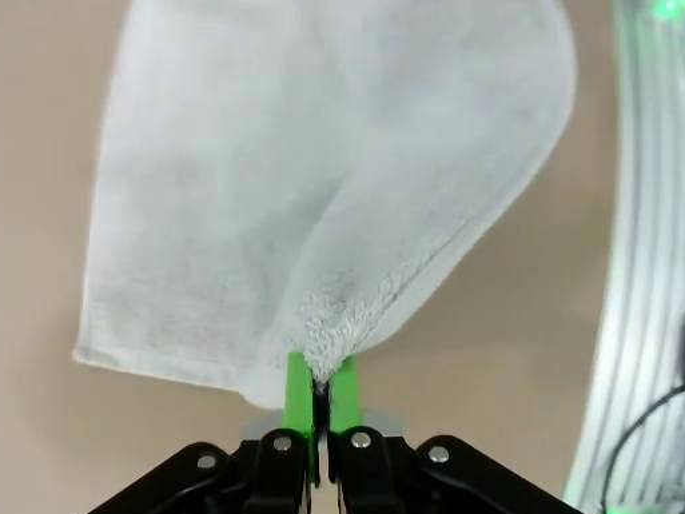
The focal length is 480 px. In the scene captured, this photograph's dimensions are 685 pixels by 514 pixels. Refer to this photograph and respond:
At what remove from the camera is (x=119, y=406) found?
1.070 ft

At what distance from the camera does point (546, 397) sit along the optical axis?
0.324 m

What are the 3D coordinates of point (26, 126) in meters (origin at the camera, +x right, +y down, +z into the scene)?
(-0.259, -0.108, 0.330)

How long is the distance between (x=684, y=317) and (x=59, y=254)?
2.065ft

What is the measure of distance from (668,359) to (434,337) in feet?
1.128

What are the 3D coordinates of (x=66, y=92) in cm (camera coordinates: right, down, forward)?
(-22.0, -13.2, 33.0)

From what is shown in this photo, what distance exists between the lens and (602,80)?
1.077 ft

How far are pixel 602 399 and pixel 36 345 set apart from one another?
1.794 feet

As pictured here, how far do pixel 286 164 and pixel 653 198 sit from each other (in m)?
0.410

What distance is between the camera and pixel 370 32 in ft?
0.989

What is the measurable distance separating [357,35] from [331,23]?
0.026 meters

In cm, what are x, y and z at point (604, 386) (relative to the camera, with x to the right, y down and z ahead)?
(28.3, 13.9, 45.9)

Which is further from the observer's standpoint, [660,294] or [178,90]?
[660,294]

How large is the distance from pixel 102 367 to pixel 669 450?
23.89 inches

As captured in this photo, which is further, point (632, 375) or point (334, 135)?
point (632, 375)

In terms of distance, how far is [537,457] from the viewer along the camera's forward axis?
323 millimetres

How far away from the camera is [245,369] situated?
32.6 centimetres

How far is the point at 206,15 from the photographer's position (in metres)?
0.329

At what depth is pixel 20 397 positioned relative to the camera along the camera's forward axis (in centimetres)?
32.7

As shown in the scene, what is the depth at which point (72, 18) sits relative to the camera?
33.1 centimetres
